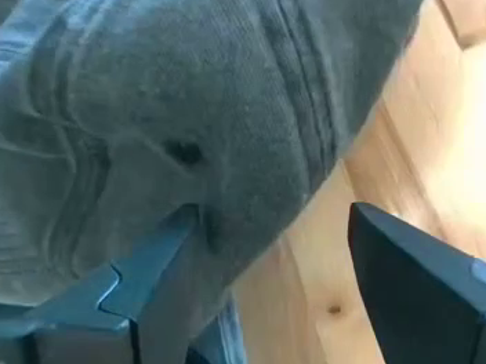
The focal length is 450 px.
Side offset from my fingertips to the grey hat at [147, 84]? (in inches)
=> left: 1.2
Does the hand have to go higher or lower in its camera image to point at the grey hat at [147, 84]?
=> up
